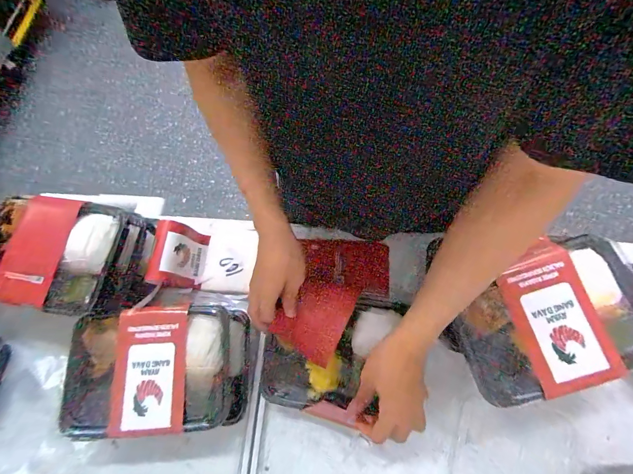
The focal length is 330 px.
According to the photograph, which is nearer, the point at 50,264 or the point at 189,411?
the point at 189,411

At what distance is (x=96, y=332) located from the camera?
48.0 cm

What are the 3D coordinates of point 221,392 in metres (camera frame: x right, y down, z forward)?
(-0.135, 0.221, 0.463)

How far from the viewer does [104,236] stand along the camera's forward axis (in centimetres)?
48.2

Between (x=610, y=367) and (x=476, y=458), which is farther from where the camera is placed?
(x=476, y=458)

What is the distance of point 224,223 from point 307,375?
31.4 centimetres

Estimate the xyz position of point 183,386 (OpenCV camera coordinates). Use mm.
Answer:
(-183, 207, 450)

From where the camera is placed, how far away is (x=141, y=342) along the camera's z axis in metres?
0.463

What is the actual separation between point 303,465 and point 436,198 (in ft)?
1.409

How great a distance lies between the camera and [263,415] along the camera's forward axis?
0.510 m

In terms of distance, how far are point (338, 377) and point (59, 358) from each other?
17.92 inches

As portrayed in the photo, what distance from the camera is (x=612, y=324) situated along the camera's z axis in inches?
15.78

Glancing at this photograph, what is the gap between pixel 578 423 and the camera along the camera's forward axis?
482mm

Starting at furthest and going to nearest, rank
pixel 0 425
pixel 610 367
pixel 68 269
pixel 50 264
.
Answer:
pixel 50 264 → pixel 0 425 → pixel 68 269 → pixel 610 367

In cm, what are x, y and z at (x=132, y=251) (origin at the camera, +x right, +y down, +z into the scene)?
(-29.7, 2.4, 52.5)

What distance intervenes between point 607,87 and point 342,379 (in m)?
0.449

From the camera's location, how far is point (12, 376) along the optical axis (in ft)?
1.762

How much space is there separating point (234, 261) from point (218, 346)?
15.9 centimetres

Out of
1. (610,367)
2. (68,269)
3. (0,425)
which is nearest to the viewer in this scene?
(610,367)

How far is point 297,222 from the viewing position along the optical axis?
450mm

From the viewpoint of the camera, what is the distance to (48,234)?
1.948 ft

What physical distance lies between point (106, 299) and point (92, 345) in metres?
0.067

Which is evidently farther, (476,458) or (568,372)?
(476,458)
